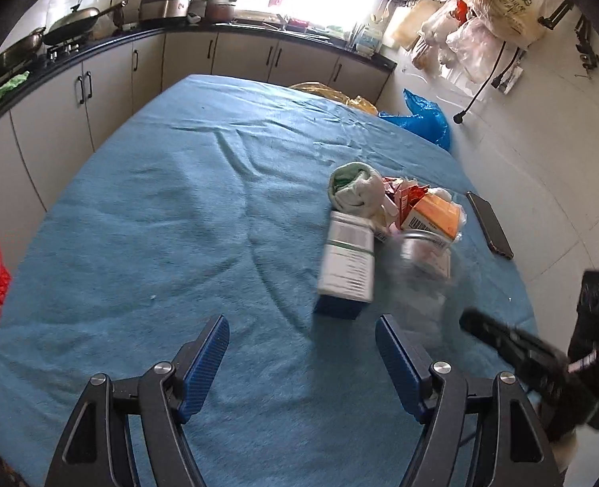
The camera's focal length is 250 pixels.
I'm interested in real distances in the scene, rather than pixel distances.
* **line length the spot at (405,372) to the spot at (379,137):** 45.8cm
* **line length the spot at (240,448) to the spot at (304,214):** 20.5cm
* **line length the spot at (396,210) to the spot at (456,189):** 31.9cm
